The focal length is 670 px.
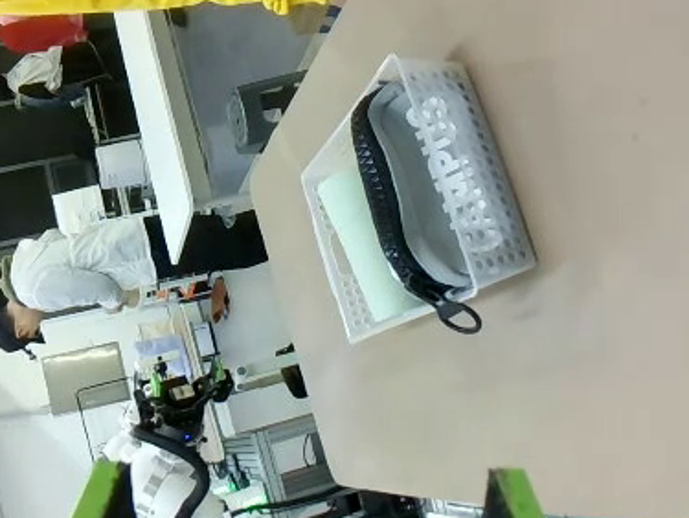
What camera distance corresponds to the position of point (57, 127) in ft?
14.563

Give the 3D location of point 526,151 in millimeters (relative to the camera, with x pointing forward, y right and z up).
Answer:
(525, 148, 86)

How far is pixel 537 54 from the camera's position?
48.3 cm

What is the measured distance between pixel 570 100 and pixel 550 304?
168 mm

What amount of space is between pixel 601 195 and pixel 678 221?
0.237 feet

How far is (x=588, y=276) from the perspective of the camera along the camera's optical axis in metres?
0.489

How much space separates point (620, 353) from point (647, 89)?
19.3cm

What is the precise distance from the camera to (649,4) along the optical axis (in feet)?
1.256

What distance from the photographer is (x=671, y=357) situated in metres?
0.424

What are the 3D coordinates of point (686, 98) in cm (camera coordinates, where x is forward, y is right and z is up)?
(37.6, 21.6, 10.0)

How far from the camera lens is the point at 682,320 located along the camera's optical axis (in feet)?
1.347

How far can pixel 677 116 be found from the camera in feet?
1.269

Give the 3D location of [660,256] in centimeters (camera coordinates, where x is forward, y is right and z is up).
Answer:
(41.9, 21.4, 0.3)

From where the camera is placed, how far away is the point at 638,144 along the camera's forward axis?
0.416m

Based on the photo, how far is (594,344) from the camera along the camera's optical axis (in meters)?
0.499
